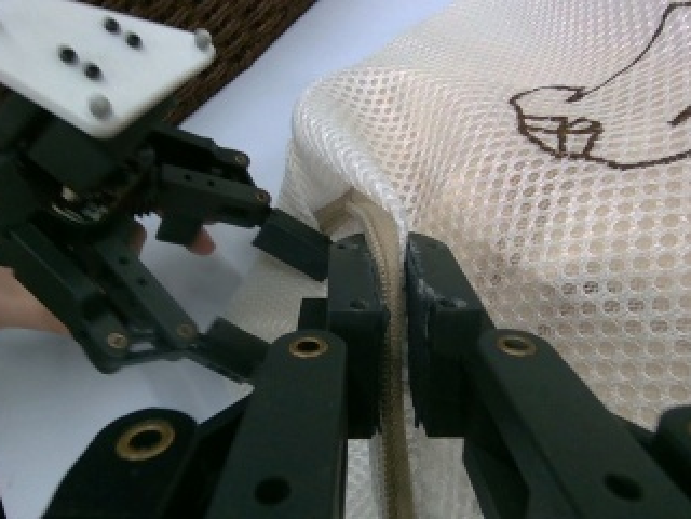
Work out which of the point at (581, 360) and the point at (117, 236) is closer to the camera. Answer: The point at (581, 360)
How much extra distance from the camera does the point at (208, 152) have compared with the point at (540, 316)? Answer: 6.9 cm
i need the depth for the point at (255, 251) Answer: 26.9 cm
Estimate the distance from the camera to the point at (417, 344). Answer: 8.6 cm
